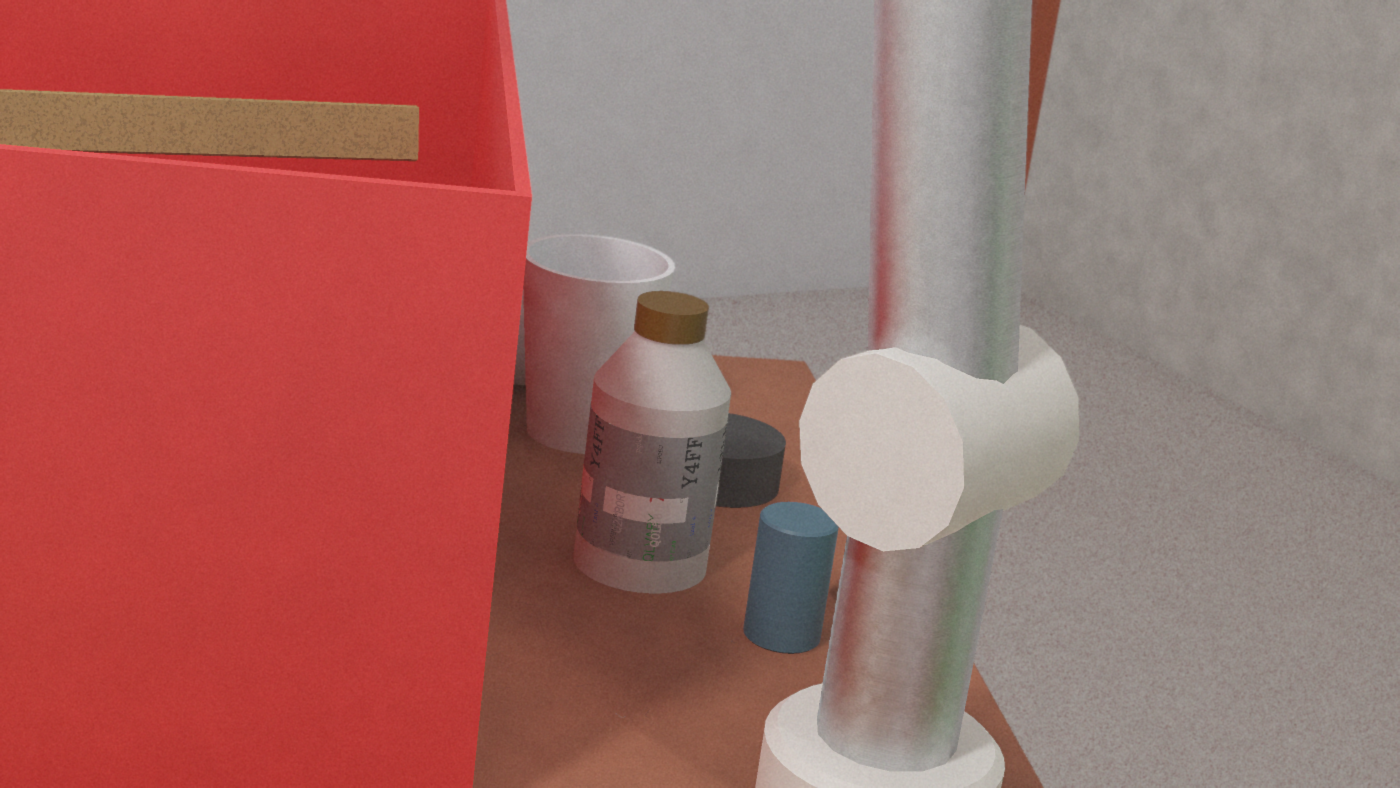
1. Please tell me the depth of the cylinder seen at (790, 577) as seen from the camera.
842 millimeters
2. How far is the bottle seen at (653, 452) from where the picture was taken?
867 millimeters
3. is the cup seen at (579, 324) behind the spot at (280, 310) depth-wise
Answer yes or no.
yes
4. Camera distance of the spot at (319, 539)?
666 millimeters
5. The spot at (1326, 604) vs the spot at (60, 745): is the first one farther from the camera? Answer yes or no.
yes
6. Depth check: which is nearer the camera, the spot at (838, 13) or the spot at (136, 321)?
the spot at (136, 321)
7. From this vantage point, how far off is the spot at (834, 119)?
3991 millimeters
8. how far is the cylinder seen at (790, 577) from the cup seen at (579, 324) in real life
206 millimeters
